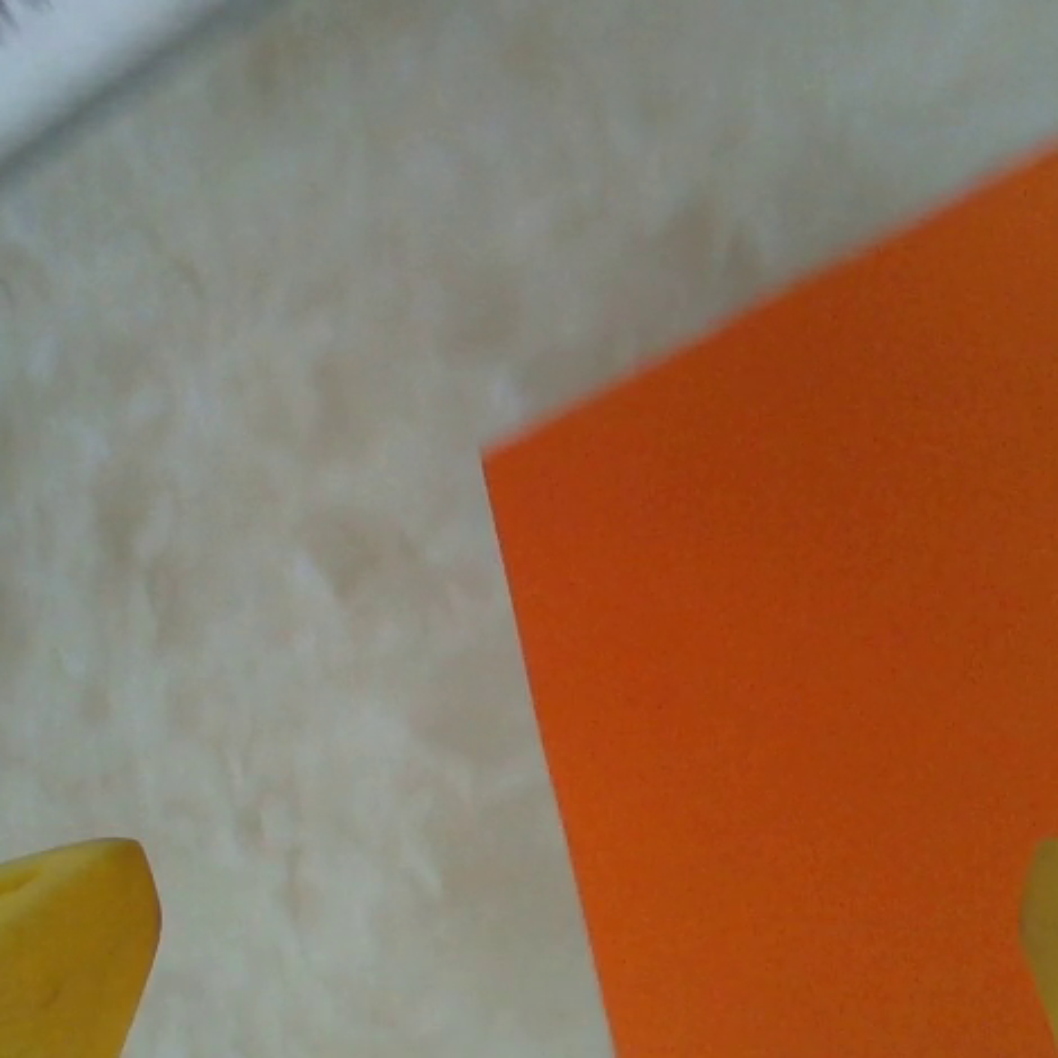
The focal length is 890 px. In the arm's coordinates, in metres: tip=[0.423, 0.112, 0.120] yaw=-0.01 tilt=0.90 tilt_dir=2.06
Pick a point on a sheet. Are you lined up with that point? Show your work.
Sheet: pixel (924, 631)
Spot straight below the gripper: (860, 856)
Gap right in the picture ≈ 0.018 m
Gap up in the picture ≈ 0.044 m
Picture right, in the arm's axes = (cos(yaw), sin(yaw)) = (cos(-0.01), sin(-0.01)) = (1.000, -0.010)
Picture up, in the arm's axes = (-sin(yaw), cos(yaw)) = (0.010, 1.000)
Move = gap right × picture right + gap up × picture up = 0.018 × (1.000, -0.010) + 0.044 × (0.010, 1.000) = (0.018, 0.044) m
Goal = tip + move = (0.423, 0.112) + (0.018, 0.044) = (0.441, 0.156) m
Distance to move = √(0.018² + 0.044²) = 0.048 m
Lined up (within 0.02 m)? 0.048 ≥ 0.02, so no
